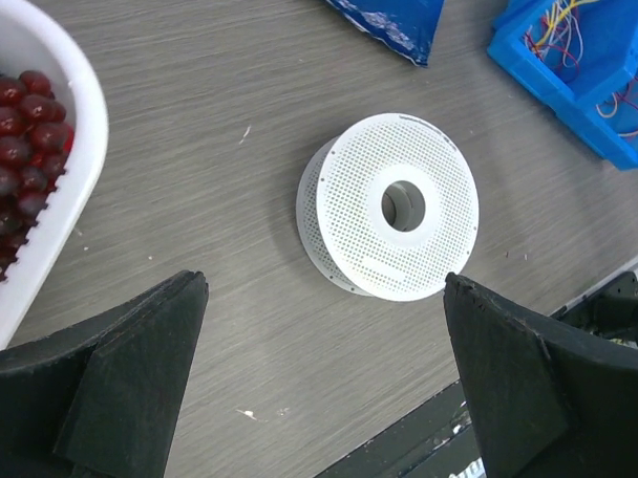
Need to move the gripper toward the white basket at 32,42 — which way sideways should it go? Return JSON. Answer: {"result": "left"}
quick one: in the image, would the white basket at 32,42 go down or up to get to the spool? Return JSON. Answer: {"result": "down"}
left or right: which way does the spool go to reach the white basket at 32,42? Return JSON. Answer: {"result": "left"}
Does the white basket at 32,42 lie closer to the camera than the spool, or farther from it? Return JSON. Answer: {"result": "closer"}
